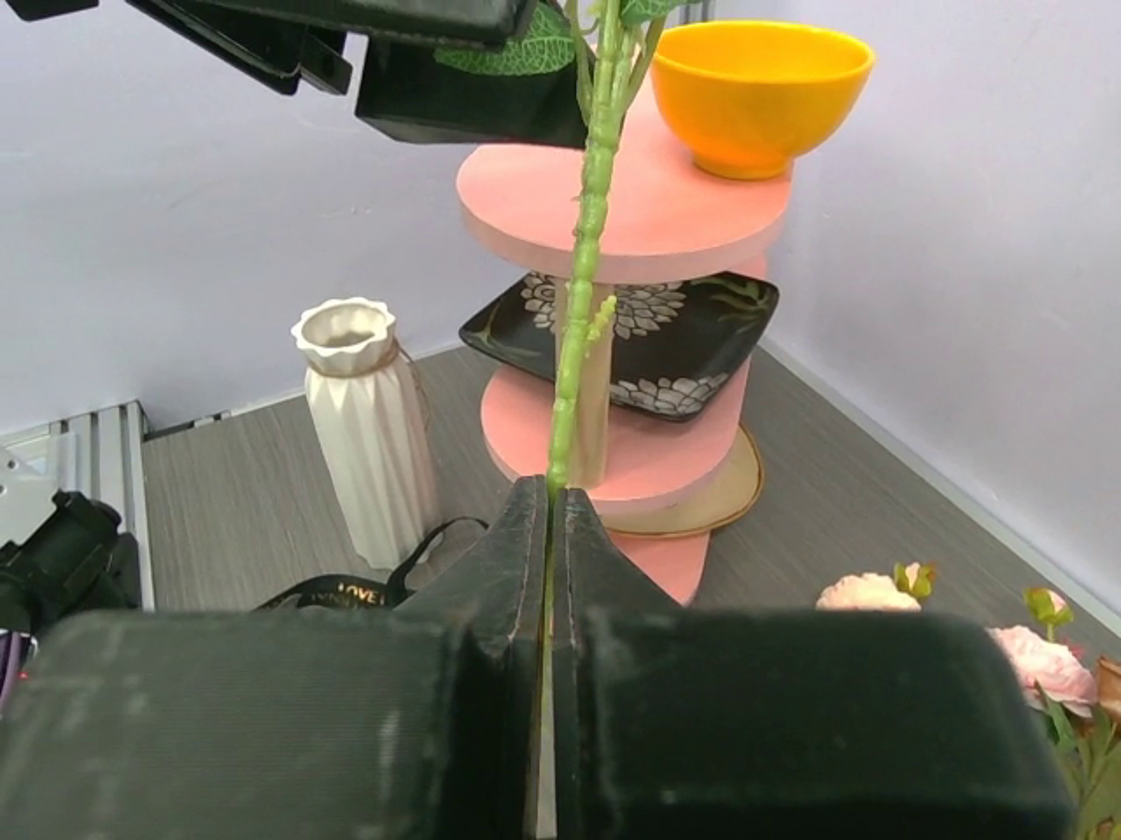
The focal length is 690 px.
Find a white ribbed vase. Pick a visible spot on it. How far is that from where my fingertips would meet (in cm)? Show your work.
Where the fingertips would meet: pixel (550, 502), depth ≈ 14.9 cm
White ribbed vase: pixel (359, 438), depth ≈ 50.1 cm
Ahead = object depth - fingertip depth = 50.1 - 14.9 = 35.2 cm
Right of the fingertips ≈ -14.6 cm
Down from the fingertips ≈ -0.4 cm
Straight-line distance = √(ahead² + right² + down²) = √(35.2² + (-14.6)² + (-0.4)²) = 38.1 cm
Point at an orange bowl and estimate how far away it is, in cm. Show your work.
Pixel: (762, 88)
Edge pixels: (655, 99), (857, 99)
Size in the image = 857 - 655 = 202 px
Actual size ≈ 9.6 cm
Distance from the camera = focal length · actual size / size in the image = 690 · 9.6 / 202 = 32.8 cm
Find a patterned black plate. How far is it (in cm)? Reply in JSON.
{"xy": [675, 324], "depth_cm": 53.1}
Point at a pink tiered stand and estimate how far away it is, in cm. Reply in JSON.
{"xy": [622, 210], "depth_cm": 33.7}
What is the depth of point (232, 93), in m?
0.64
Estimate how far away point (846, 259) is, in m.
0.74
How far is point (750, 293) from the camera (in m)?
0.54
